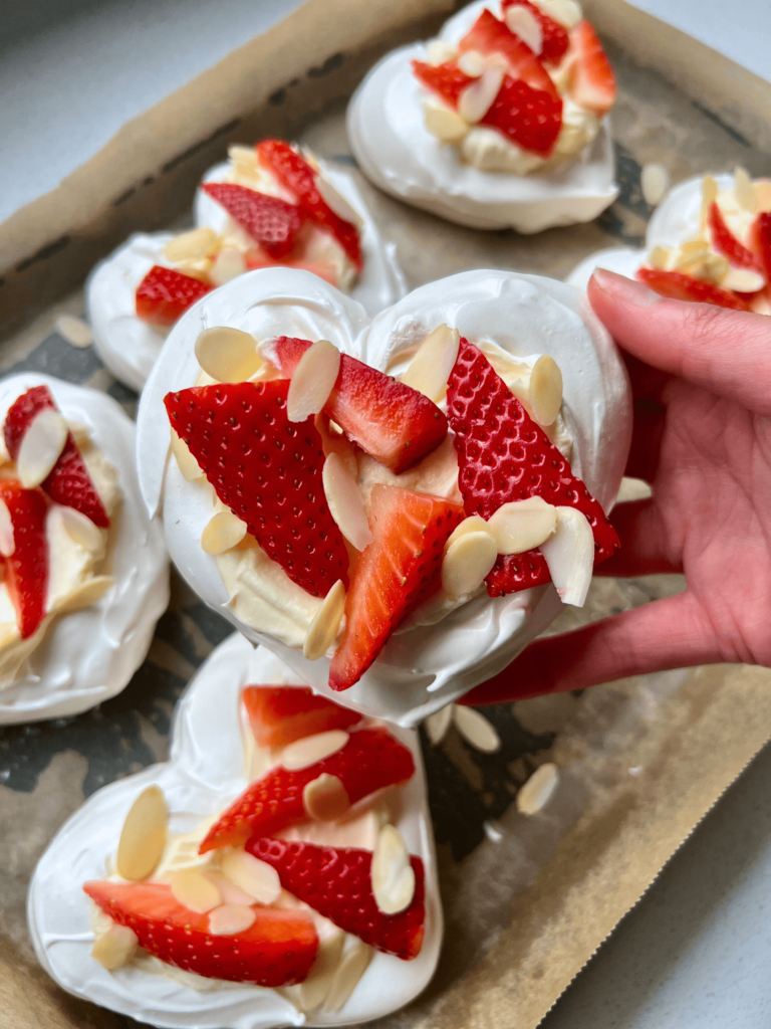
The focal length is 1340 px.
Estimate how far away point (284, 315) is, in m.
0.272
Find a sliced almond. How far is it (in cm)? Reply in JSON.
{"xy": [570, 556], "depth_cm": 25.1}
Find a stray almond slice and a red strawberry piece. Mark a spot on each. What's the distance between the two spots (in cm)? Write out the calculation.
Stray almond slice: at (345, 502), depth ≈ 25.1 cm
Red strawberry piece: at (511, 464), depth ≈ 25.1 cm
Offset across the image ≈ 3.2 cm
Depth offset = 25.1 - 25.1 = 0.0 cm
Distance = sqrt(offset across the image^2 + depth offset^2) = sqrt(3.2^2 + 0.0^2) = 3.2 cm
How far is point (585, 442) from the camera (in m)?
0.275
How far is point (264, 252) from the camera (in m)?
0.357
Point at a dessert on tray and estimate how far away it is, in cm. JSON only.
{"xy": [388, 474], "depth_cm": 26.1}
